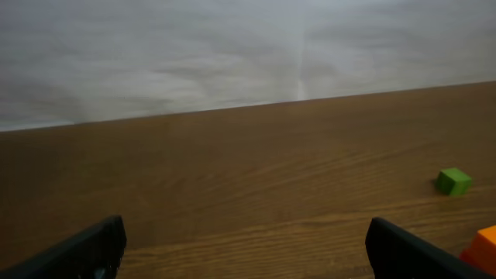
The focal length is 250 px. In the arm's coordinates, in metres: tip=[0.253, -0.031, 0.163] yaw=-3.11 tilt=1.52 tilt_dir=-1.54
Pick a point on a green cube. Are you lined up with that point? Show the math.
Green cube: pixel (453, 182)
Where the gripper would land if lowered straight down: below the image
Offset right in the image ~ 0.271 m
Offset up in the image ~ 0.222 m
Image right, in the arm's axes = (cos(yaw), sin(yaw)) = (cos(-3.11), sin(-3.11)) = (-1.000, -0.032)
Image up, in the arm's axes = (-sin(yaw), cos(yaw)) = (0.032, -1.000)
Move = offset right * image right + offset up * image up = 0.271 * (-1.000, -0.032) + 0.222 * (0.032, -1.000) = (-0.264, -0.231) m
Goal = tip + move = (0.253, -0.031) + (-0.264, -0.231) = (-0.011, -0.262) m
Distance to move = sqrt((-0.264)**2 + (-0.231)**2) = 0.351 m
Lined up (within 0.02 m)? 0.351 >= 0.02, so no
